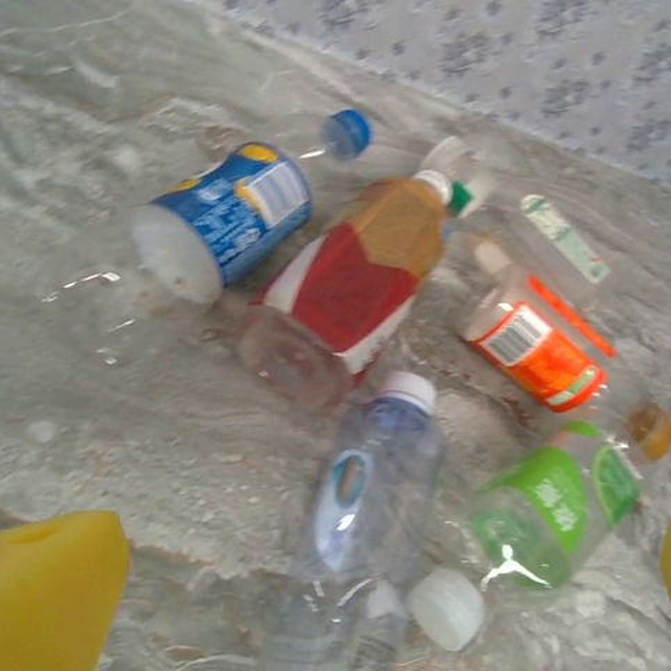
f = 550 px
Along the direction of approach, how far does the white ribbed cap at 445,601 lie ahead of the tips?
9.8cm
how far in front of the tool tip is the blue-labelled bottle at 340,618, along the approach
10.6cm
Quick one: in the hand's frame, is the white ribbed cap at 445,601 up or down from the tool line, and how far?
13.8cm down
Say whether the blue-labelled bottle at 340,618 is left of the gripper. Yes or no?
yes
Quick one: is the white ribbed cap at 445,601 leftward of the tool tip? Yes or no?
no
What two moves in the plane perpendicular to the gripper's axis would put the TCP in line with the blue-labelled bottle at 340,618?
2.4cm left, 16.0cm down
